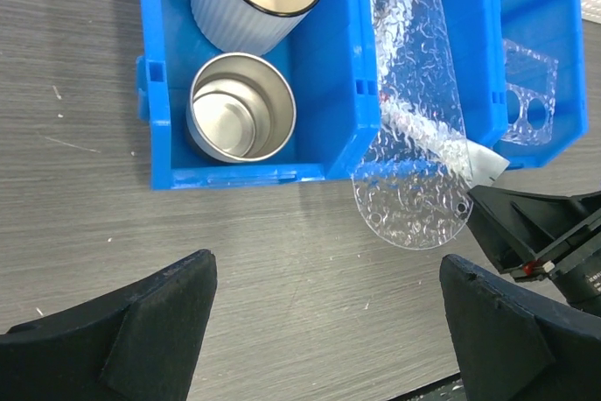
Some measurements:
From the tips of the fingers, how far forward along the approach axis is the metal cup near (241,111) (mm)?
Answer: Approx. 205mm.
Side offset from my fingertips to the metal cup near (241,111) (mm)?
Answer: 79mm left.
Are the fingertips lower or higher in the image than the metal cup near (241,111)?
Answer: Lower.
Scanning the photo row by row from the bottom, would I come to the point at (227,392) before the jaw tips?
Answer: Yes.
